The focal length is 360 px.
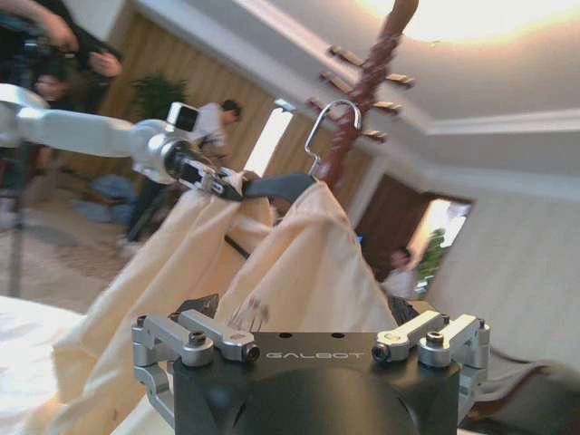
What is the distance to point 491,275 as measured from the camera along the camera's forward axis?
3.914 metres

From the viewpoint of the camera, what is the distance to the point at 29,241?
2443 millimetres

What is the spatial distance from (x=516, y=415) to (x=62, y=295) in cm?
320.8

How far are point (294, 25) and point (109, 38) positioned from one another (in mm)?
2203

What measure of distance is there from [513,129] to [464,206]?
165.9 cm

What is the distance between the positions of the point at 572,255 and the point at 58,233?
178.28 inches

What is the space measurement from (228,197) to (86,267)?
242.8 cm

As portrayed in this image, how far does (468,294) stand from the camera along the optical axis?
4055mm

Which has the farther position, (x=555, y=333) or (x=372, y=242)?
(x=372, y=242)

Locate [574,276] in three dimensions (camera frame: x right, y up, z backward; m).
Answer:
(2.623, -0.527, -3.188)

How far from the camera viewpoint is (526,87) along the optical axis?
273.0 centimetres

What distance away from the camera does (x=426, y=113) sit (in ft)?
13.459

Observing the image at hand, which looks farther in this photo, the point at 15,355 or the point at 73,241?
the point at 73,241

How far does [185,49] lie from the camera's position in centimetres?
474.6

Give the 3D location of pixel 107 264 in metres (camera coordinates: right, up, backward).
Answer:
(-1.369, -0.346, -2.707)

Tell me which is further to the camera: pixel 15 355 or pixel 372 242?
pixel 372 242

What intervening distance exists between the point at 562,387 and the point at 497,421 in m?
0.517

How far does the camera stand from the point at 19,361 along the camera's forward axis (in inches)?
23.89

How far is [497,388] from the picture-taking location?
8.792 ft

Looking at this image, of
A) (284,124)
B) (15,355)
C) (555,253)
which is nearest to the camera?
(15,355)

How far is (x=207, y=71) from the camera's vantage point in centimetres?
484.2

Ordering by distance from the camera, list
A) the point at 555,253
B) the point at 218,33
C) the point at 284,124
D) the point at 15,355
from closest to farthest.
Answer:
the point at 15,355
the point at 555,253
the point at 218,33
the point at 284,124

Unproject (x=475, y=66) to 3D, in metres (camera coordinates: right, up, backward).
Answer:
(1.504, 1.211, -2.786)
